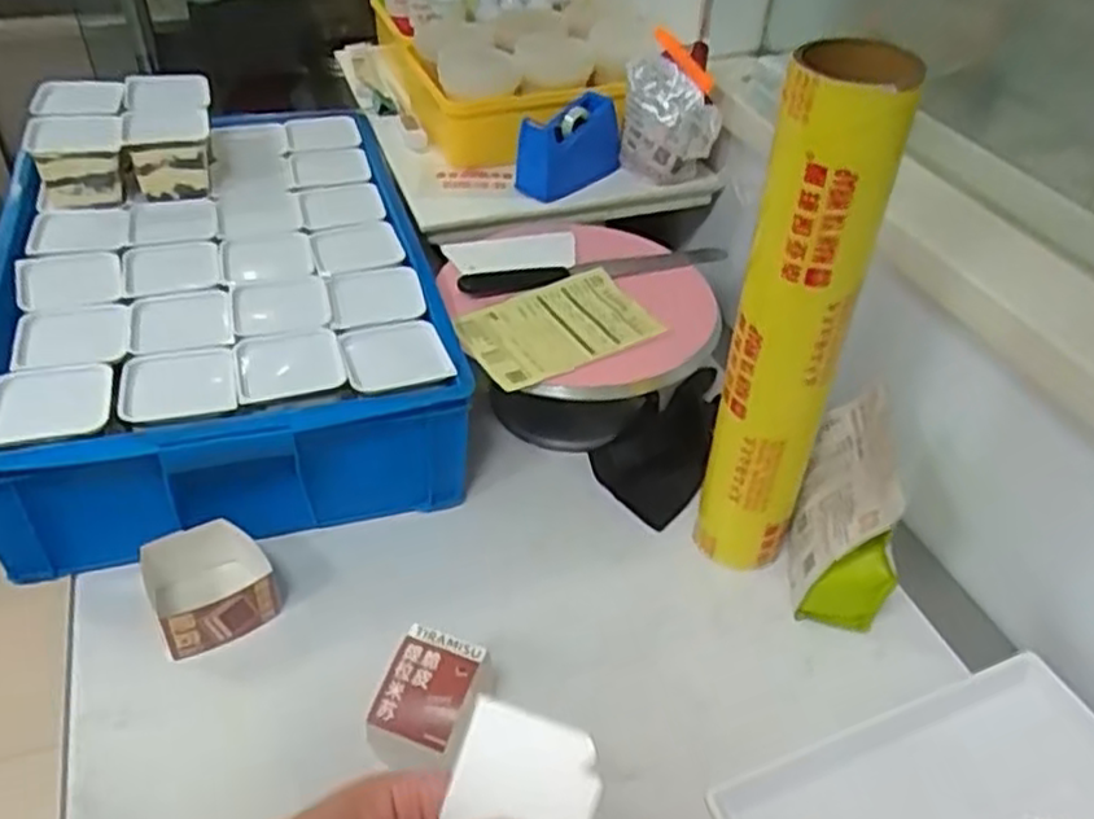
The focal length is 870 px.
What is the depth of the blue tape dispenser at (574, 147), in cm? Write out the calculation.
Opposite edges: (516, 188), (613, 102)
True size ≈ 16.0 cm
Apparent size = √((613 − 516)² + (188 − 102)²) = 130 px
Depth = focal length × true size / apparent size = 870 × 16.0 / 130 = 107.1 cm
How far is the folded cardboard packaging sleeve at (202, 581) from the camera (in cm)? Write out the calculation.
Opposite edges: (151, 607), (270, 561)
True size ≈ 11.1 cm
Apparent size = √((270 − 151)² + (607 − 561)²) = 128 px
Depth = focal length × true size / apparent size = 870 × 11.1 / 128 = 75.4 cm
